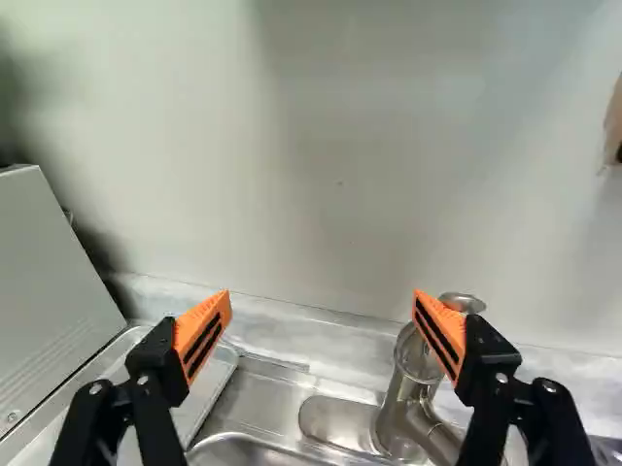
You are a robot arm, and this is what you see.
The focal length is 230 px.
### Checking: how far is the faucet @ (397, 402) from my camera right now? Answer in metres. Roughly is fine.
0.24 metres

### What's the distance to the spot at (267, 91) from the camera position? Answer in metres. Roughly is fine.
0.24 metres

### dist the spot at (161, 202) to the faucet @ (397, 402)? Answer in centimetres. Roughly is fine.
40 centimetres

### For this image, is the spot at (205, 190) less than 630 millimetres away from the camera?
yes

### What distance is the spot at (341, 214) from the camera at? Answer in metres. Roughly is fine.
0.28 metres

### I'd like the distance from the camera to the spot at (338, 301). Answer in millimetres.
357 millimetres

